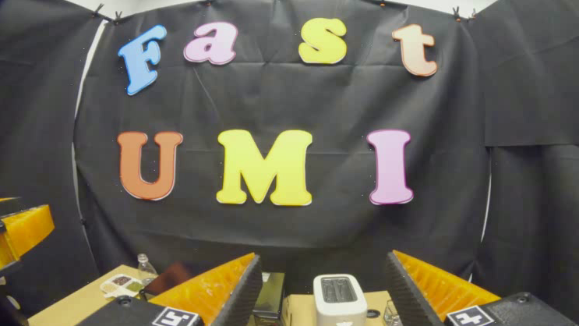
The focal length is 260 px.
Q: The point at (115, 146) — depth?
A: The camera is 80.3 cm from the point at (115, 146).
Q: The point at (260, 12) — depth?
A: The camera is 91.0 cm from the point at (260, 12).
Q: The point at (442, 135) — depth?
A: The camera is 83.6 cm from the point at (442, 135).
